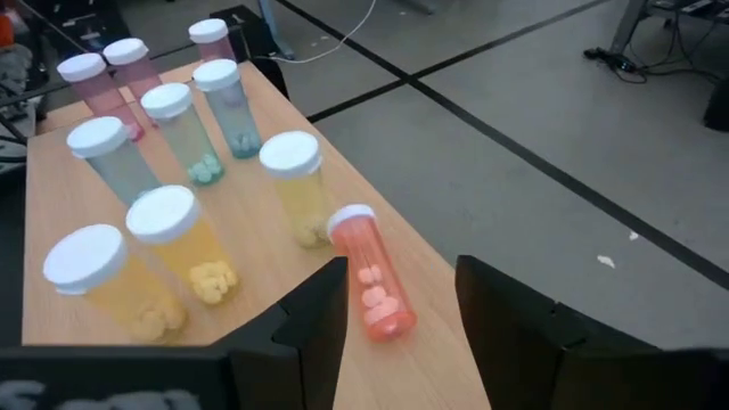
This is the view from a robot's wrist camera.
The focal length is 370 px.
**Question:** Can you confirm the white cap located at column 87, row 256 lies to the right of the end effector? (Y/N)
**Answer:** N.

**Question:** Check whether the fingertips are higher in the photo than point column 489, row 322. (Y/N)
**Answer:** Y.

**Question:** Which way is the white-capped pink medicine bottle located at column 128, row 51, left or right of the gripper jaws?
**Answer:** left

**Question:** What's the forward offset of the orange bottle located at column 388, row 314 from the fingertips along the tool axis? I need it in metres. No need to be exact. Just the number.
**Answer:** 0.04

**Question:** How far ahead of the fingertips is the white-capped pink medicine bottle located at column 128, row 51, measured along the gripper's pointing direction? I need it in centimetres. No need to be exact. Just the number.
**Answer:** 18

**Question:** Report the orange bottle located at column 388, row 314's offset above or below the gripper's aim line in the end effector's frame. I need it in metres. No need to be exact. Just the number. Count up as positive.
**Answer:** -0.05

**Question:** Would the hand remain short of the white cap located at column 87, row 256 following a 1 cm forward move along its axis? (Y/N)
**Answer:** Y.

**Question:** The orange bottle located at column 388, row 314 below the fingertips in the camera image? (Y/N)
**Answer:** Y.

